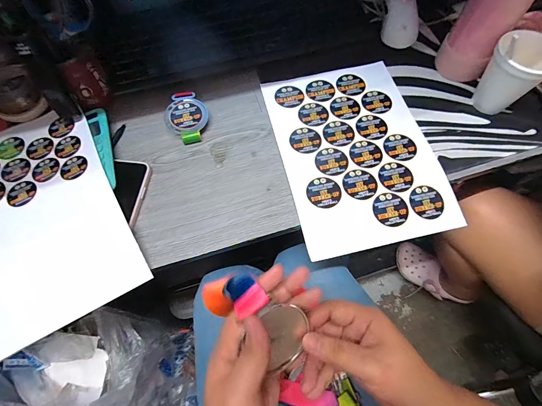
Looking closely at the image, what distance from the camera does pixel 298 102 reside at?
1.598ft

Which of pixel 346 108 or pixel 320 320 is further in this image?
pixel 346 108

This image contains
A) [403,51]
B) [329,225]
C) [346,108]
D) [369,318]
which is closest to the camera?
[369,318]

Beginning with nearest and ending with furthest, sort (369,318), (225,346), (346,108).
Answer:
(225,346)
(369,318)
(346,108)

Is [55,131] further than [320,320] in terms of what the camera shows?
Yes

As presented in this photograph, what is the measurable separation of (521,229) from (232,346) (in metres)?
0.565

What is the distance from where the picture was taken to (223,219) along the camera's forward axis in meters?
0.410

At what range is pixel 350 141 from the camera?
449 mm

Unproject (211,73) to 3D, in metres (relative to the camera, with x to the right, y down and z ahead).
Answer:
(-0.100, -0.219, 0.519)

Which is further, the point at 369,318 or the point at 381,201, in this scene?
the point at 381,201

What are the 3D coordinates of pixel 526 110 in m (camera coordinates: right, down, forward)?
(0.382, -0.139, 0.462)

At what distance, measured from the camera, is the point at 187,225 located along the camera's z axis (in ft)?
1.331

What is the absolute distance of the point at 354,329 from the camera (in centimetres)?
26.7

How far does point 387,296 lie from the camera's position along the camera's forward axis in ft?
3.343

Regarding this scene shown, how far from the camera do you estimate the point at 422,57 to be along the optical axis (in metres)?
0.526

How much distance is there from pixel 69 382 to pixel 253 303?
2.051 ft

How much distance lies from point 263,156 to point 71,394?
625mm

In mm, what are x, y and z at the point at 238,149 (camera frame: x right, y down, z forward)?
(-48, -80, 455)

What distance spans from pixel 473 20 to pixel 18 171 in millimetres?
667

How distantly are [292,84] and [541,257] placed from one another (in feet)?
1.688

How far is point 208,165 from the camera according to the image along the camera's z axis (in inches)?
17.55

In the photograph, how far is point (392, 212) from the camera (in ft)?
1.310

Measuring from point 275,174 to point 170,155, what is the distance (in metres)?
0.161
